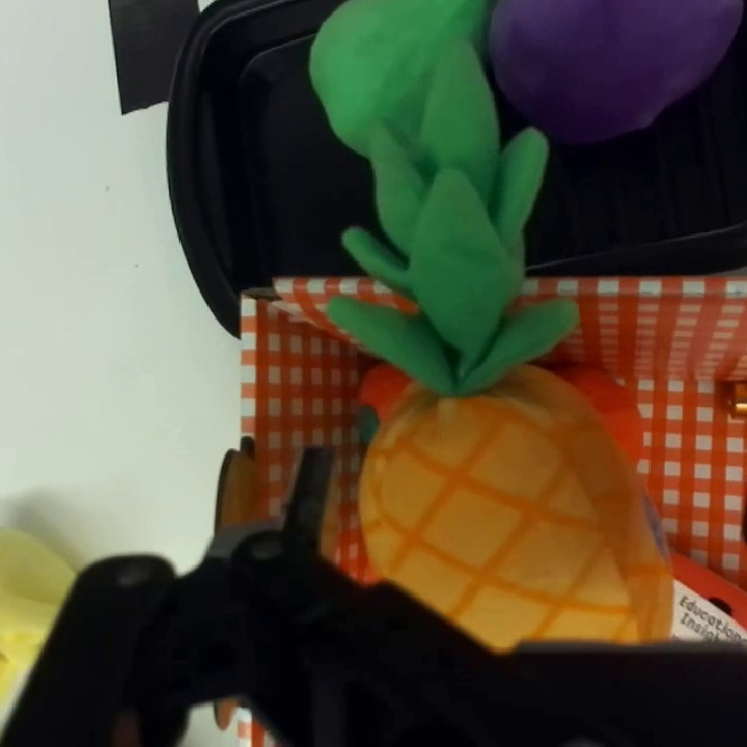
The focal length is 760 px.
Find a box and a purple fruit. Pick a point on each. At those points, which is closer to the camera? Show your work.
Box: at (681, 333), depth ≈ 21.7 cm
Purple fruit: at (598, 58), depth ≈ 24.3 cm
Depths: 21.7 < 24.3
Closer: box
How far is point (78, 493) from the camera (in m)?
0.383
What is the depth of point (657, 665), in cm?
9.3
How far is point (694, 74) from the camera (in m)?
0.255
